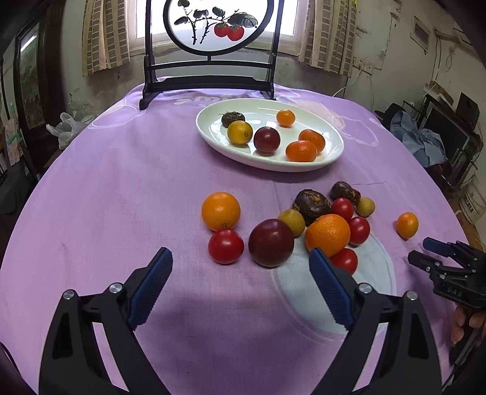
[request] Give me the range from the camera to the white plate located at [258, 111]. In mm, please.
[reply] About 368 mm from the camera.
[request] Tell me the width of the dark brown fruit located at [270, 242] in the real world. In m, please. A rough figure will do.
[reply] Something like 0.04 m.
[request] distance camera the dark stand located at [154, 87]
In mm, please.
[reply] The depth is 421 mm.
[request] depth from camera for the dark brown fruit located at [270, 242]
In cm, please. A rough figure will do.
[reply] Around 15 cm.
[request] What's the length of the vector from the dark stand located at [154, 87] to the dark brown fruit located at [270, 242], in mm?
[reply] Around 525 mm, point to point.
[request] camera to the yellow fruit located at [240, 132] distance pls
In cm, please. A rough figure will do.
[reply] The depth is 25 cm.
